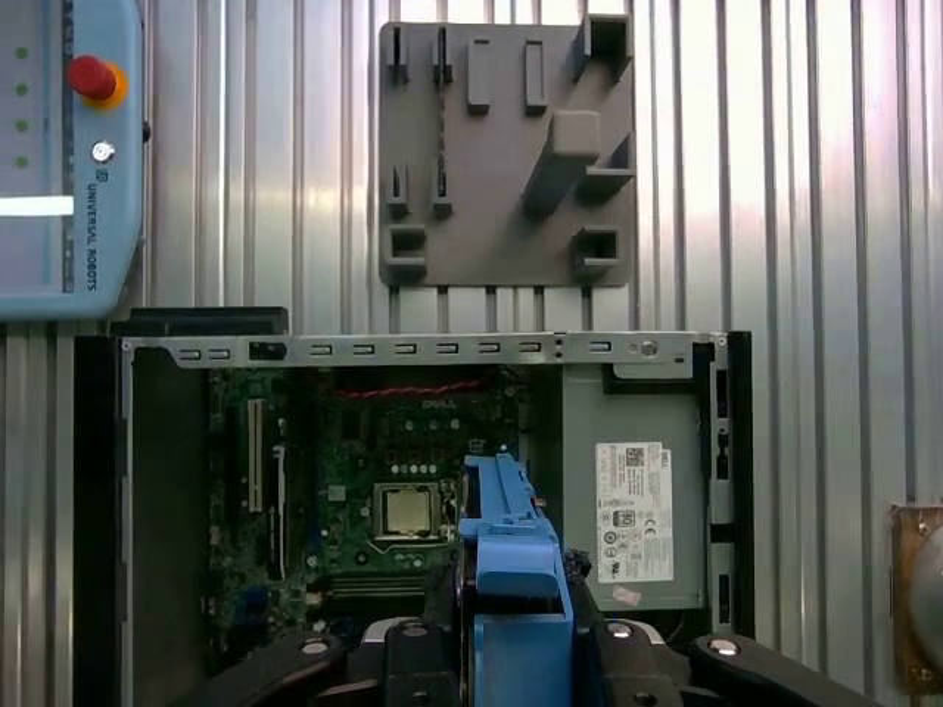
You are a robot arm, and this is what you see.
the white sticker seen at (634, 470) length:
0.076 m
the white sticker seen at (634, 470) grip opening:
0.041 m
